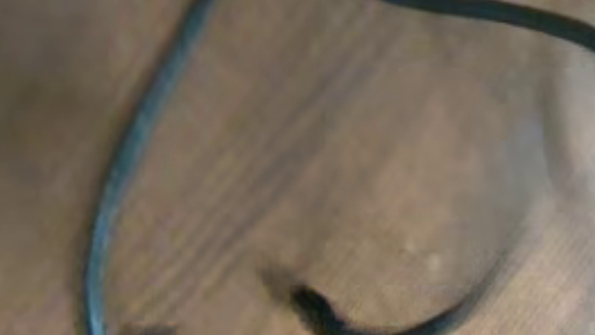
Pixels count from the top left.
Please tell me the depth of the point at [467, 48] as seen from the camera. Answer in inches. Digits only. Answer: 9.1
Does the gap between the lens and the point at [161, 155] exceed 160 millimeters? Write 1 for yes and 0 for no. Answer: 1
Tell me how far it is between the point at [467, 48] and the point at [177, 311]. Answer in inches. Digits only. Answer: 5.1
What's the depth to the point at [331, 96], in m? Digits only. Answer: 0.239
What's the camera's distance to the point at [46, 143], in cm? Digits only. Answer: 25.4
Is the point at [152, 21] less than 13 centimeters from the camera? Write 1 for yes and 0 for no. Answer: 0
